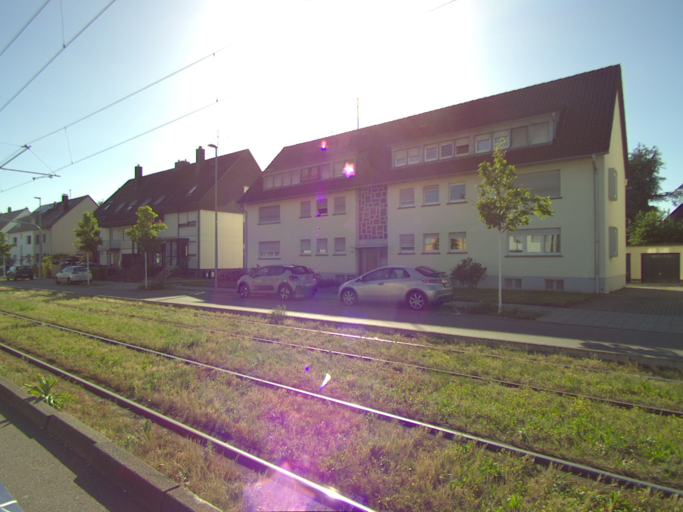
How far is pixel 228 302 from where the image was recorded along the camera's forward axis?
1818 centimetres

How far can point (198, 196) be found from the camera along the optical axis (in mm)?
38803

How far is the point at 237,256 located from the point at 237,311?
1095 inches

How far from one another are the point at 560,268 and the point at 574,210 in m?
2.61

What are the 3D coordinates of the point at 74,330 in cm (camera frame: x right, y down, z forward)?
(-632, 170, 964)

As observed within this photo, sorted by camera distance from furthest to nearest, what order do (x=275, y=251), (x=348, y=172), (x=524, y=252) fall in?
(x=275, y=251), (x=348, y=172), (x=524, y=252)

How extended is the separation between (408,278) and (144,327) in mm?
8082

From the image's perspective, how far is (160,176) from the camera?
5079cm

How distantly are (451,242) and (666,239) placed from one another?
23.9m

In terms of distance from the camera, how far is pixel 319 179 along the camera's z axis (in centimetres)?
2941

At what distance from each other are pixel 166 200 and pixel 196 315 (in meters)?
33.3

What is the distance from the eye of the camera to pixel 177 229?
39.5m

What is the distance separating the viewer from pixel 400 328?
10129 mm

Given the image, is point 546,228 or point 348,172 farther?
point 348,172

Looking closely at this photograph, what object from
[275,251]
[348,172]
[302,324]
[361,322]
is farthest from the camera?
[275,251]

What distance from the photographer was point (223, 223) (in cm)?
3924

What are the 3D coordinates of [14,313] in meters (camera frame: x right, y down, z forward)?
(-10.30, 1.77, 12.73)

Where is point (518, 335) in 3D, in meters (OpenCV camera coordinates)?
(3.71, 1.63, 9.26)

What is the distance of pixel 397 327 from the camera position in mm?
10115

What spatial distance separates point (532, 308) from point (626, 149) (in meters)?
17.2

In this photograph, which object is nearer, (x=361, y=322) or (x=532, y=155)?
(x=361, y=322)

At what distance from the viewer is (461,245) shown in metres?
27.4

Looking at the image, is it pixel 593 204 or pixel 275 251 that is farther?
pixel 275 251
